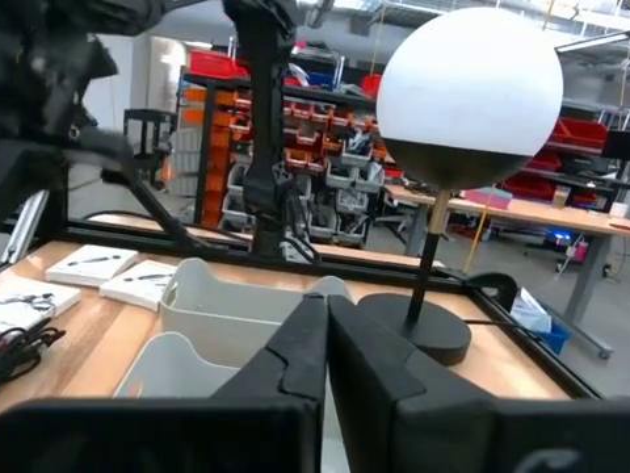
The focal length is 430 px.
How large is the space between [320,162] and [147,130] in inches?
108.31

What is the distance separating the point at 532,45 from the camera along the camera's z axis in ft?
1.440

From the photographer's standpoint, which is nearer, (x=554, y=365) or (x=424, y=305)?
(x=554, y=365)

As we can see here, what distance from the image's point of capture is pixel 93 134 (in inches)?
12.12

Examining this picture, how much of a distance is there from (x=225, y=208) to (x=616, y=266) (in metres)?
4.013

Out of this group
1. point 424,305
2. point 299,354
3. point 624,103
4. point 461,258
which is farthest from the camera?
point 624,103

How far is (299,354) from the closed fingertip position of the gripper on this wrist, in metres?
0.039

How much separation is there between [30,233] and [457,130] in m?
0.600

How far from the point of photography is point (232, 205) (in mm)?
2341

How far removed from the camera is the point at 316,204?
234.6cm

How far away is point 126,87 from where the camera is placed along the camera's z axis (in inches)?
174.42

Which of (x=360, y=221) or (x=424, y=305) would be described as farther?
(x=360, y=221)

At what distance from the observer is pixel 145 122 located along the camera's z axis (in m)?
4.220

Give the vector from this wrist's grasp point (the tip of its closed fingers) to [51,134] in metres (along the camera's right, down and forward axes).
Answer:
(-0.191, -0.092, 0.180)

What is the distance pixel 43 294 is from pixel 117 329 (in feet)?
0.340

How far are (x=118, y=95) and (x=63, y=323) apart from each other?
4639 mm

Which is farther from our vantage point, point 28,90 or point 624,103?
point 624,103

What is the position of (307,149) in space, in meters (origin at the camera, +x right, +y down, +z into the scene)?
(-0.043, -0.460, 2.243)

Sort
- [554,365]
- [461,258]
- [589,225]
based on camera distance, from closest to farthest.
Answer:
1. [554,365]
2. [589,225]
3. [461,258]

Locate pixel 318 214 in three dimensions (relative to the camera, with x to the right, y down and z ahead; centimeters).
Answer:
(1.3, -11.9, 235.1)

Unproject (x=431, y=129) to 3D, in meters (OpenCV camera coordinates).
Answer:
(0.120, -0.111, 0.451)

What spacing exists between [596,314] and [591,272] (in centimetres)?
64.6

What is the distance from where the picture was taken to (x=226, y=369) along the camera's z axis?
1.092ft

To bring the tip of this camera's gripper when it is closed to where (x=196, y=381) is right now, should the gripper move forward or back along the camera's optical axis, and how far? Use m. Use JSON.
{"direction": "forward", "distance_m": 0.224}

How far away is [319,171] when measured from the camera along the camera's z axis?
7.310 ft

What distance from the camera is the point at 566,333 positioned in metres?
2.311

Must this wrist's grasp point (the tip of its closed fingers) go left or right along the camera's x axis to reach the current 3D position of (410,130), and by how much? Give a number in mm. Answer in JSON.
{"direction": "right", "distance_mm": 99}
